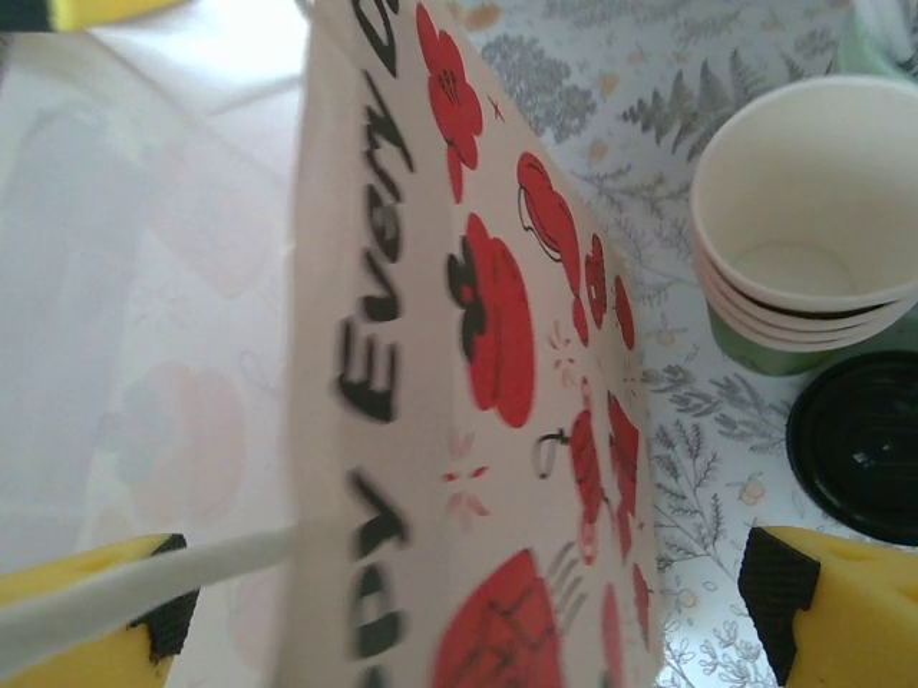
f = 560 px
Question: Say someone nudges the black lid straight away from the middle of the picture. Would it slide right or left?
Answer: Right

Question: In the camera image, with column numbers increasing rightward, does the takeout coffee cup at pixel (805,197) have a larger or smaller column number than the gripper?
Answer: Larger

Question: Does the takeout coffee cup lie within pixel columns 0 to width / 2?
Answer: No

